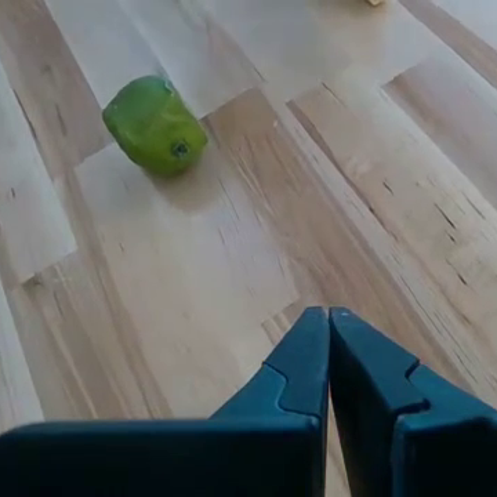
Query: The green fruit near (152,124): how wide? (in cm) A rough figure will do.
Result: 3 cm, roughly.
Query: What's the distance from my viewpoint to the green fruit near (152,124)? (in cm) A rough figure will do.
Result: Close to 20 cm.
